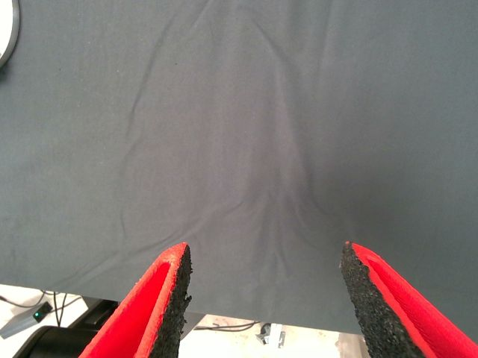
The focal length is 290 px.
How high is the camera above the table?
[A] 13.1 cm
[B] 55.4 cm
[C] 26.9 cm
[C] 26.9 cm
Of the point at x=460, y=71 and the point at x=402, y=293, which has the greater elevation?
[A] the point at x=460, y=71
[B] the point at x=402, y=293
[B] the point at x=402, y=293
